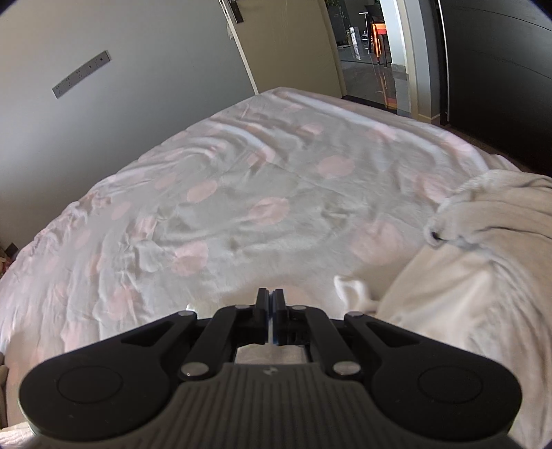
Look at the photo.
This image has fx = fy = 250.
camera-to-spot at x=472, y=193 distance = 19.7 cm
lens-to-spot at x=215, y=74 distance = 142.3 cm
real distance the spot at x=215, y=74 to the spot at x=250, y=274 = 156.4 cm
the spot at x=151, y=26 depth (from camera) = 108.5 cm
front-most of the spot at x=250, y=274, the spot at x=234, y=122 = the spot at x=250, y=274
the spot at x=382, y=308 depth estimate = 22.0 cm
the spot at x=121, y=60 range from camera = 114.3 cm
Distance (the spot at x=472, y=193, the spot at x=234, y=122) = 73.4 cm
